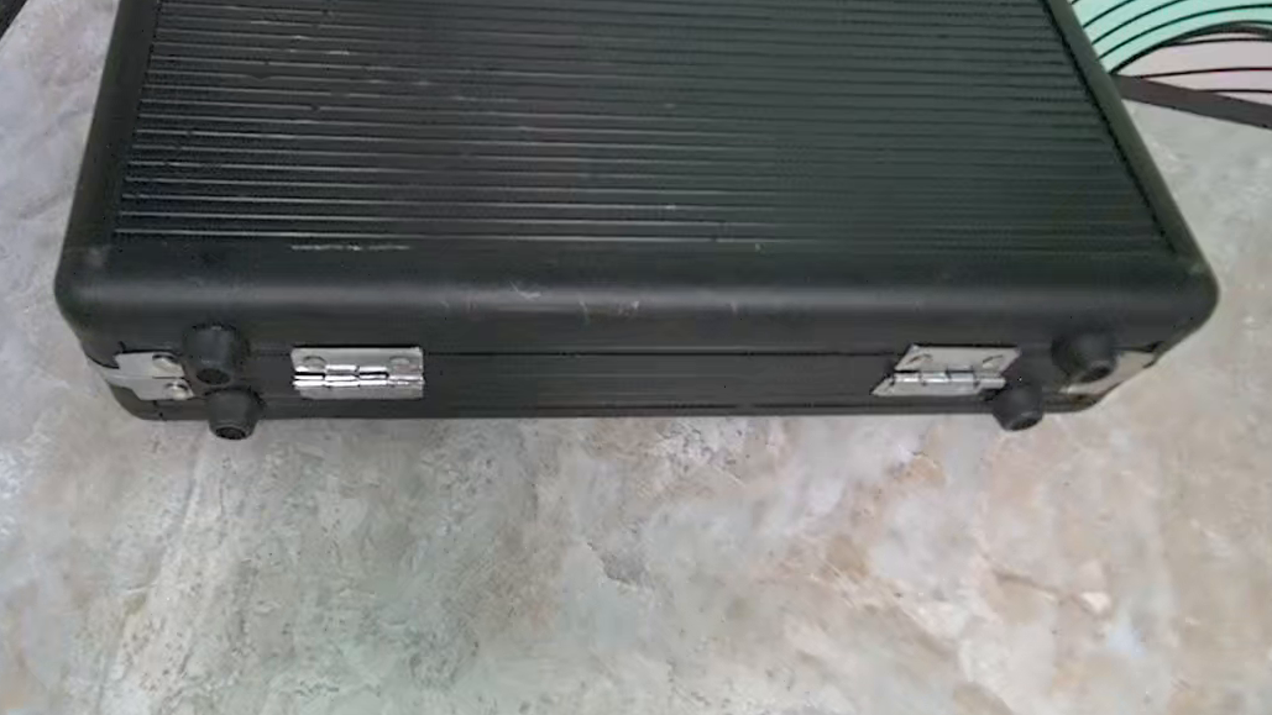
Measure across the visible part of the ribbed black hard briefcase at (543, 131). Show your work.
Actual size ≈ 29.1 cm
Opposite edges: (98, 100), (1160, 175)
Apparent size = √((1160 - 98)² + (175 - 100)²) = 1065 px
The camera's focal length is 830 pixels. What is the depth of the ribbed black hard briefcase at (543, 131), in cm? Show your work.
Depth = focal length · actual size / apparent size = 830 · 29.1 / 1065 = 22.7 cm
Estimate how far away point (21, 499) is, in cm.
23.5
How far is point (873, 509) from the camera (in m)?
0.251
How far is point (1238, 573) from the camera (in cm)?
25.0
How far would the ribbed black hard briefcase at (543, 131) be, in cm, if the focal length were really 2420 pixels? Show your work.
Depth = focal length · actual size / apparent size = 2420 · 29.1 / 1065 = 66.1 cm
